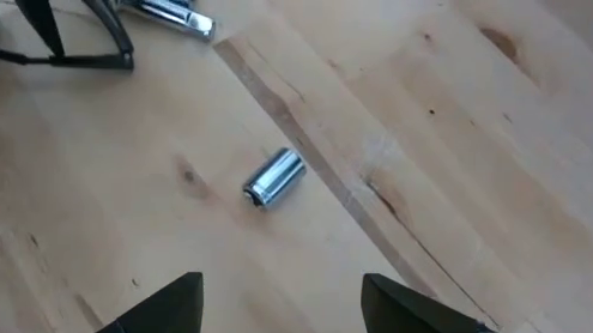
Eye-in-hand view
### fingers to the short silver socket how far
6.8 cm

